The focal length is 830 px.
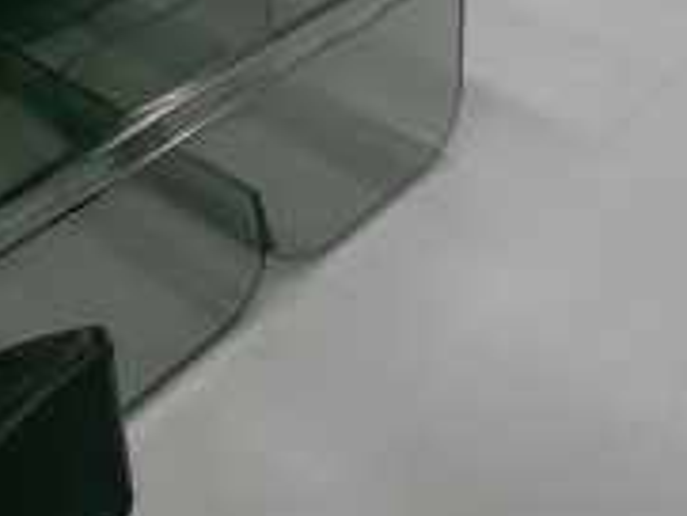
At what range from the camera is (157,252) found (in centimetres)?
13.7

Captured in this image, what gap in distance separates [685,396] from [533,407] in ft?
0.090

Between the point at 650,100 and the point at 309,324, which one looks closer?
the point at 309,324

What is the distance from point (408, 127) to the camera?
0.176m

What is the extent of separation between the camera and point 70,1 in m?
0.249

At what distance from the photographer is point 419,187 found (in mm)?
186

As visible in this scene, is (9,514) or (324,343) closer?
(9,514)

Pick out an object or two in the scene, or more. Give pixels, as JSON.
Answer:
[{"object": "box", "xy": [66, 123]}]

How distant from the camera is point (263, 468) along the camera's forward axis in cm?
13.9

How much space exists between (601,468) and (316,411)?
0.050 meters

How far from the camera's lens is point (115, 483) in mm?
85

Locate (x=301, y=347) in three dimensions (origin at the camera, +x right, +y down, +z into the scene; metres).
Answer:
(-0.007, 0.017, 0.157)

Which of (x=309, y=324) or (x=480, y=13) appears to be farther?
(x=480, y=13)

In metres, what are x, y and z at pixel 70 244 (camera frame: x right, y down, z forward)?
(-0.038, -0.002, 0.123)

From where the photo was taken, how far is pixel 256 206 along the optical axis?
150 mm

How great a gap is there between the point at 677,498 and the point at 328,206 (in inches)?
3.38

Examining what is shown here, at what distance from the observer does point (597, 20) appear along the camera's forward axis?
22.9cm

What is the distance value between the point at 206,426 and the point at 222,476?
0.011m
